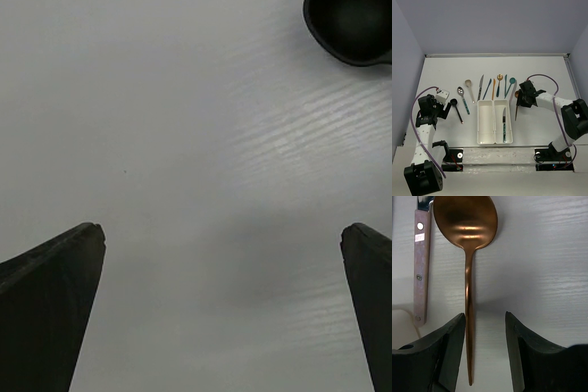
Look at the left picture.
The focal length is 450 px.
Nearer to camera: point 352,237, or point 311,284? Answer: point 352,237
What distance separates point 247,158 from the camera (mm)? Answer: 230 mm
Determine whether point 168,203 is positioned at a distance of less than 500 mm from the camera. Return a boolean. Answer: true
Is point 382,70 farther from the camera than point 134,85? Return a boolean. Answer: false
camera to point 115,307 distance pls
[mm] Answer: 272 mm
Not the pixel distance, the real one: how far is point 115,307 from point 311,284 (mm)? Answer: 119 mm
